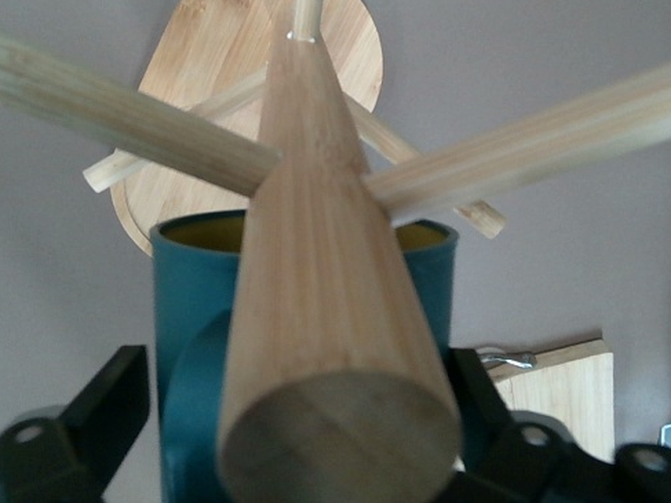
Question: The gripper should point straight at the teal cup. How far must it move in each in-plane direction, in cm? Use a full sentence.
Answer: In the plane normal to the approach direction, the tool must move to align with the teal cup by 1.7 centimetres to the left and 5.3 centimetres up.

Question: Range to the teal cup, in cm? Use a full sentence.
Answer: In camera coordinates, the teal cup has a depth of 10.8 centimetres.

